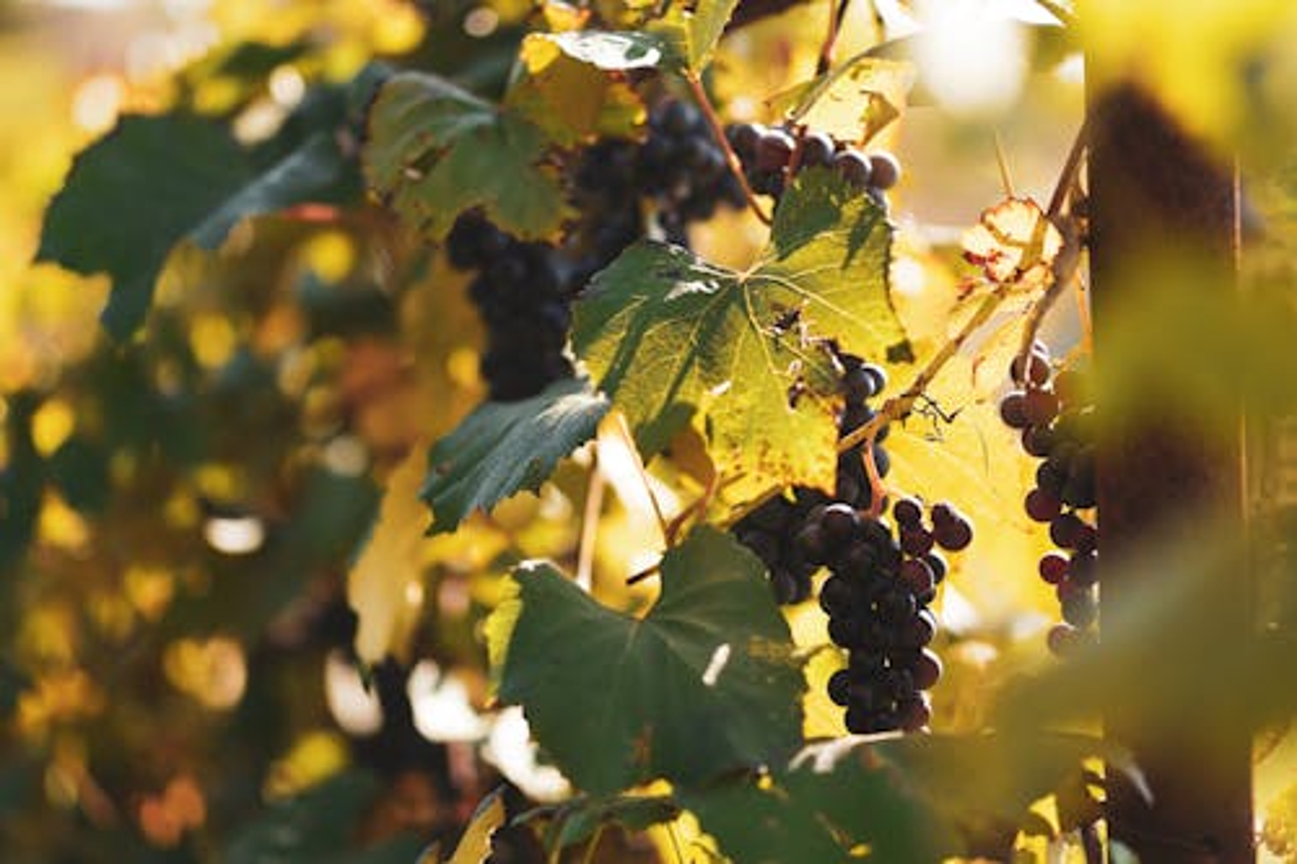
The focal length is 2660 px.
the grape leaf located at x=748, y=336 real width (meters): 0.13
distance camera to the vine stem located at x=1064, y=255 (meters): 1.11
camera depth of the grape leaf located at x=748, y=336 (meters): 1.12
the wooden post depth (from camera) (meters): 1.01
the ripe grape bunch located at x=1062, y=486 observed depth (meters): 1.11
